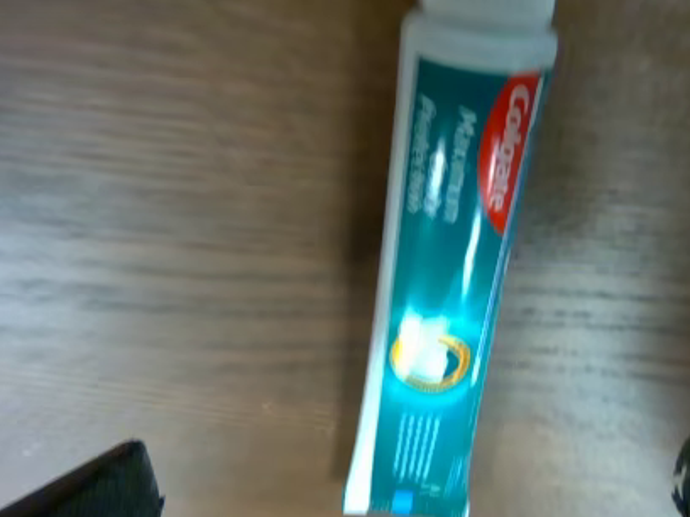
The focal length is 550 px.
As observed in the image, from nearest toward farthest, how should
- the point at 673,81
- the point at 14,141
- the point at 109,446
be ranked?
1. the point at 673,81
2. the point at 14,141
3. the point at 109,446

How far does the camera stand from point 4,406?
0.489 ft

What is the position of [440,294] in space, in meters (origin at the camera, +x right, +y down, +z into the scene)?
(0.016, 0.006, 0.090)

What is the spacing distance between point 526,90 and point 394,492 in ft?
0.339

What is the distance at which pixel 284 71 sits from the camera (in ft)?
0.312

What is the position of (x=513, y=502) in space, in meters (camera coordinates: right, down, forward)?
(0.048, 0.070, 0.150)

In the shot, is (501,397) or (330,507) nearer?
(501,397)

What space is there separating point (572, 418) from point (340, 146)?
88 millimetres

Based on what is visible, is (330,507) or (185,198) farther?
(330,507)

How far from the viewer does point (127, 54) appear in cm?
9.7

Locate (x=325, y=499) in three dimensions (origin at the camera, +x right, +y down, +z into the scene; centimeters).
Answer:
(-0.5, 6.9, 15.7)

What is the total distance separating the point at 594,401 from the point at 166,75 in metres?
0.115

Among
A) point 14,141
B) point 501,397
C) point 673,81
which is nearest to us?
point 673,81

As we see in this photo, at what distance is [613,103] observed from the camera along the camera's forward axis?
90 mm

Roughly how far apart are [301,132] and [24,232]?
6.2 cm

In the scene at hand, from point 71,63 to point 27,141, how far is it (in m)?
0.019

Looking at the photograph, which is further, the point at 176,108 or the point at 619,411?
the point at 619,411

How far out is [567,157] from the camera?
9.6cm

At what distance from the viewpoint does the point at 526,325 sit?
11.6 cm

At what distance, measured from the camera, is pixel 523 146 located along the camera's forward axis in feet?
0.249

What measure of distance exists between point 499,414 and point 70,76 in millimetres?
114

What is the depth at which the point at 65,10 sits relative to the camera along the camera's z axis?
95 millimetres

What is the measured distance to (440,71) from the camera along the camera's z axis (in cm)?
7.1
